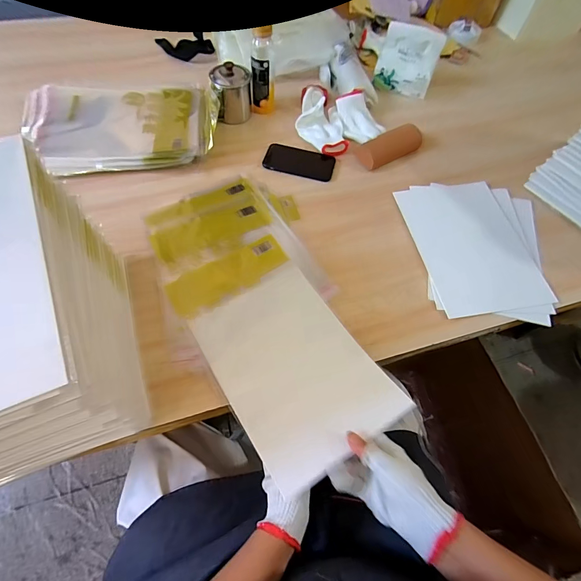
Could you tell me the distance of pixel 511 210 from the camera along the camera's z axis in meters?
0.68

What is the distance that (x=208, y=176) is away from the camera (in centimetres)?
67.5

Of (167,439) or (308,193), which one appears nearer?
(167,439)

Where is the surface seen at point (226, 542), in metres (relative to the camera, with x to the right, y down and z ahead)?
(-0.081, 0.321, 0.424)

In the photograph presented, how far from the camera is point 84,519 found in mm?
1025

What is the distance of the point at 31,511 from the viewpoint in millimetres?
1038

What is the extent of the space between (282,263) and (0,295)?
0.44 metres

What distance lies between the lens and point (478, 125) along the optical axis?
1.07 m

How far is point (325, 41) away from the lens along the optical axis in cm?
82.7

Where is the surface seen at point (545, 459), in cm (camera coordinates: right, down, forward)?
(59.2, 39.3, 77.2)

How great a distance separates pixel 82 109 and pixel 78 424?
2.348 feet

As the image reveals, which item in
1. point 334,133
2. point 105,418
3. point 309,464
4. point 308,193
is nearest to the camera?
point 105,418

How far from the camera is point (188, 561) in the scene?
1.341ft

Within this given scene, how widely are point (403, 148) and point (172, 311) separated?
0.59 metres

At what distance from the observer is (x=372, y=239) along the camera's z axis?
0.63m

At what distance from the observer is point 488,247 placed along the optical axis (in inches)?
25.24

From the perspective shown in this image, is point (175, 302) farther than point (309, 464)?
Yes

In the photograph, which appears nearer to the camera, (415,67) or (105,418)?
(105,418)

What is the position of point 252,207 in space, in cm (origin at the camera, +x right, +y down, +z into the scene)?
(-7.2, -15.9, 63.7)

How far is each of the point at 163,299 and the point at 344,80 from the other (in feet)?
2.20

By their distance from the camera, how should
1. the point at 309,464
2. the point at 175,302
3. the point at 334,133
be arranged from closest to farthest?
1. the point at 309,464
2. the point at 175,302
3. the point at 334,133

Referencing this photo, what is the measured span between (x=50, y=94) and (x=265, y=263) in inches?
24.30

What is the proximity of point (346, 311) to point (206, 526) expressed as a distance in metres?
0.37
